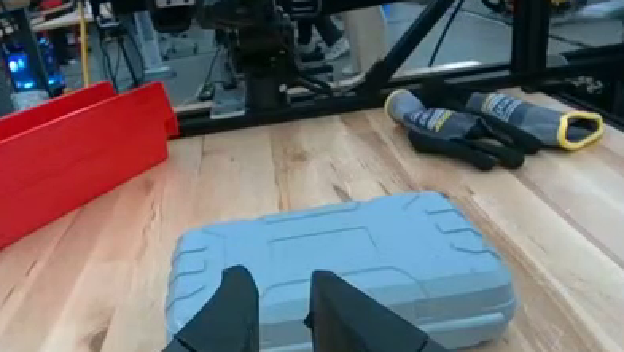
What distance is pixel (8,29) from the camera at?
346.3 cm

am i right that pixel (537,231) is further from camera than pixel (600,297)
(Y/N)
Y

Estimate the camera's range to pixel (303,274).
30.0 cm

Guess how far pixel (89,311) is from the lens.
36.2 cm

Compute the depth of pixel (269,266) in camera coordinates.
30.9 cm

